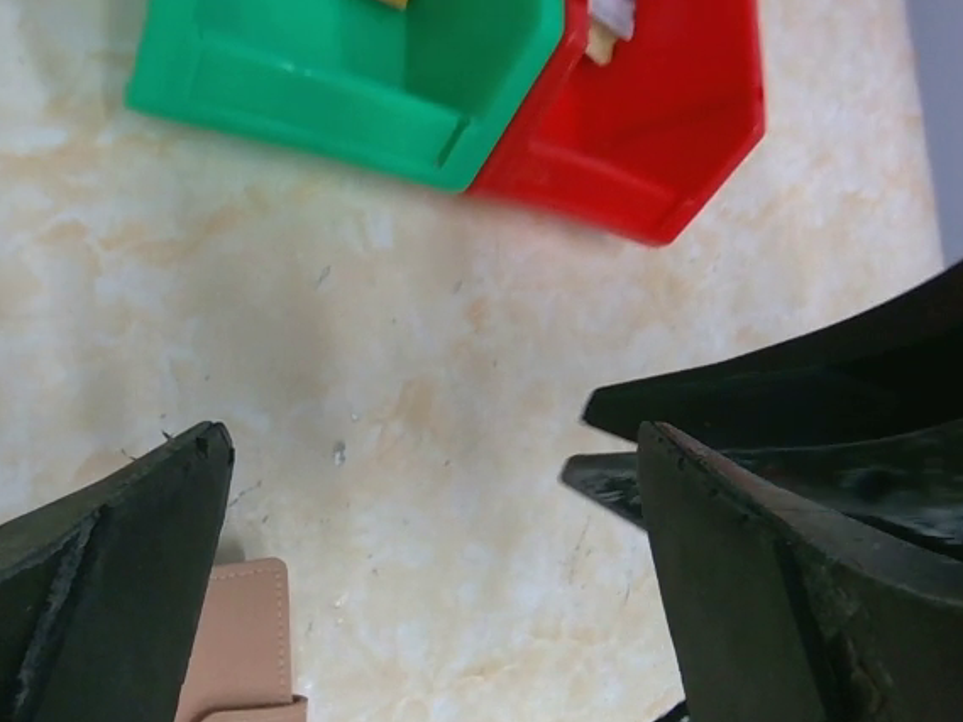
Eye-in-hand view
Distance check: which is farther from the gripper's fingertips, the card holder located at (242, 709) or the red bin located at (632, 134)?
The red bin.
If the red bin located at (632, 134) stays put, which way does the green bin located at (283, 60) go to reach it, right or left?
Right.
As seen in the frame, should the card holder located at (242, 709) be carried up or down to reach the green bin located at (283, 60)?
Up.
